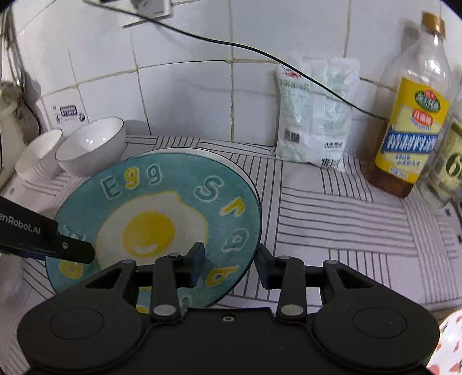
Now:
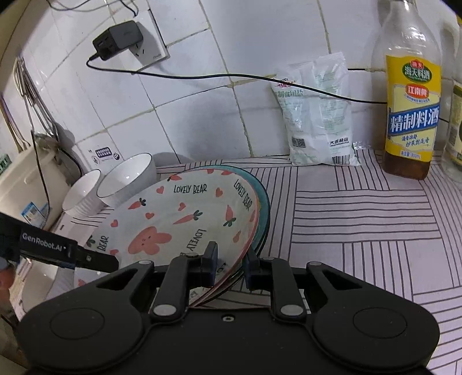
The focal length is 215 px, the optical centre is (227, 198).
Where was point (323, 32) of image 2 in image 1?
[344, 35]
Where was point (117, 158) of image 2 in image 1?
[82, 119]
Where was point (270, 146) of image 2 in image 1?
[254, 133]
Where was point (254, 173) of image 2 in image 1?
[235, 160]
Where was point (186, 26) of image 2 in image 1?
out of view
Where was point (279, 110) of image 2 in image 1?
[275, 99]
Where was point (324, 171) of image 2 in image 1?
[311, 171]
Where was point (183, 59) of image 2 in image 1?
[186, 22]
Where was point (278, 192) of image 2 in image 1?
[261, 184]
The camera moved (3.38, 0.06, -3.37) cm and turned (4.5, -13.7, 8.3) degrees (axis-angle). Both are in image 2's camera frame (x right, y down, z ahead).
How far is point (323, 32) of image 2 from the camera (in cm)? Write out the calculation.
Match in image 1: (344, 35)
Lens distortion: too large to triangulate
Depth ~ 19.4 cm
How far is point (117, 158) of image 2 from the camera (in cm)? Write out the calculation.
Match in image 1: (82, 119)
Lens distortion: too large to triangulate
Depth ~ 46.0 cm
